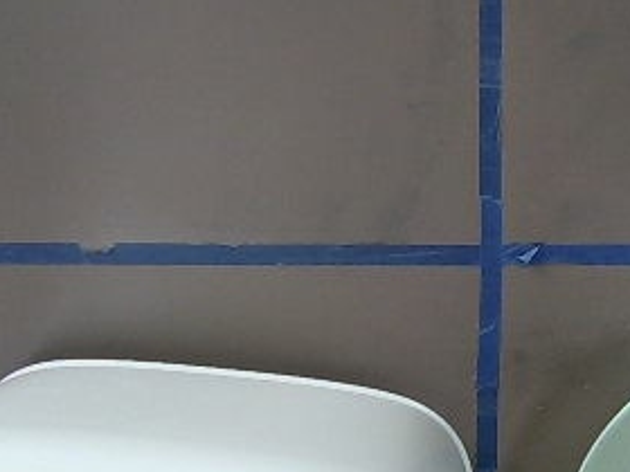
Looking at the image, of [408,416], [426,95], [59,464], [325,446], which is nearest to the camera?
[59,464]

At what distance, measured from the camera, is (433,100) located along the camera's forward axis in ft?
1.536

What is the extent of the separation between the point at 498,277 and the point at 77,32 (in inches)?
8.62

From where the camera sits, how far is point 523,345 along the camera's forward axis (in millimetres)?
469

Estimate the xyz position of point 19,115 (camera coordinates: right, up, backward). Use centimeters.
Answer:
(-13.2, 5.4, -49.3)

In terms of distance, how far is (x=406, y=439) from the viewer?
0.405 meters

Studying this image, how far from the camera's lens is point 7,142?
0.495m

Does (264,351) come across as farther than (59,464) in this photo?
Yes

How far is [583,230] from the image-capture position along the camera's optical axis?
0.463 m

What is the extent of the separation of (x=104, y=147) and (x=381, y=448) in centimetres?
20.0

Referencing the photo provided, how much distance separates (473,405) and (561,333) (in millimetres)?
53

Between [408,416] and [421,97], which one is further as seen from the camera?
[421,97]

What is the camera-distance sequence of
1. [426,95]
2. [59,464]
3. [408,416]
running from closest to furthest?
[59,464] < [408,416] < [426,95]

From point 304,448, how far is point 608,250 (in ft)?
0.595

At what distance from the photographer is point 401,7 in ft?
1.534

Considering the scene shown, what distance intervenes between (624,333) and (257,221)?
0.576 feet

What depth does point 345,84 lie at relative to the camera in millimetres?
473

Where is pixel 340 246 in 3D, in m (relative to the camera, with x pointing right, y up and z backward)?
(0.012, -0.005, -0.477)

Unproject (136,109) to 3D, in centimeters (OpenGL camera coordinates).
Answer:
(-8.0, 5.7, -48.6)

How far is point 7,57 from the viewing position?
1.615 ft

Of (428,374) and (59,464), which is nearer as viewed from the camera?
(59,464)

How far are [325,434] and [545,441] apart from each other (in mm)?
135

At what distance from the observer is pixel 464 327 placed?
472mm
